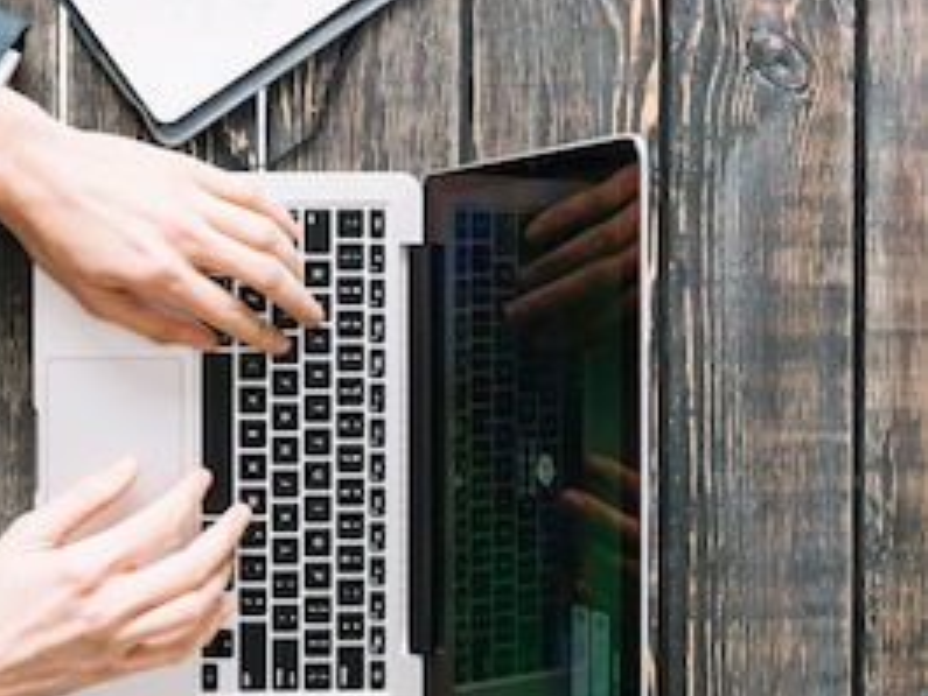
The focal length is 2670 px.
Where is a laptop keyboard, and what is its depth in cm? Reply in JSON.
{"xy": [309, 473], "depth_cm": 148.7}
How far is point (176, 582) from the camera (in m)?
1.42
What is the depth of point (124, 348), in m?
1.49
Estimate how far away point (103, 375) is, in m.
1.49
